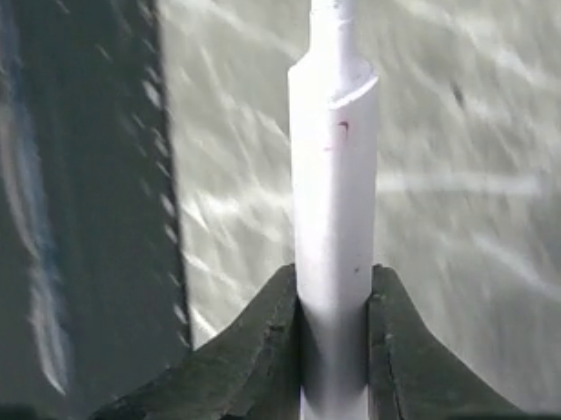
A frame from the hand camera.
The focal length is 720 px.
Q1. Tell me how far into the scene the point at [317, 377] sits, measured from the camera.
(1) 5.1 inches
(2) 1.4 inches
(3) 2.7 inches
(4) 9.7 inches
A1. (1)

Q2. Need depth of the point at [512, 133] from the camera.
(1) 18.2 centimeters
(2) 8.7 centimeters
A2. (1)

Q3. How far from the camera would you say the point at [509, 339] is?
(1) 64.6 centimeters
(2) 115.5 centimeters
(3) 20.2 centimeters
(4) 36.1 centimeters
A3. (3)

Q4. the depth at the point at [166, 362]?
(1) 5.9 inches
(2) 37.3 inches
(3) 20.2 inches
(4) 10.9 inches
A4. (4)

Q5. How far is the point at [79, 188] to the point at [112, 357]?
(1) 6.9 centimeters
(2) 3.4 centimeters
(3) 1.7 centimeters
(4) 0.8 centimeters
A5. (1)

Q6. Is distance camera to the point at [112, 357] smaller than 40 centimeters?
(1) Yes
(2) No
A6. (1)

